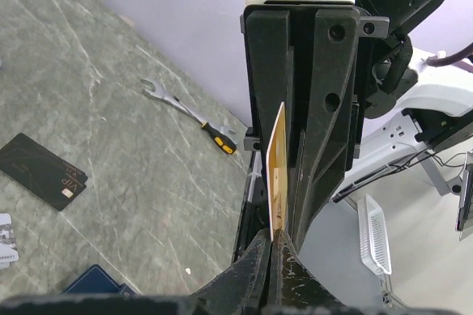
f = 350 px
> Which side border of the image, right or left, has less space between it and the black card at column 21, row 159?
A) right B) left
B) left
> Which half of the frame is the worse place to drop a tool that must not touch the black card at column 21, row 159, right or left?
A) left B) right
A) left
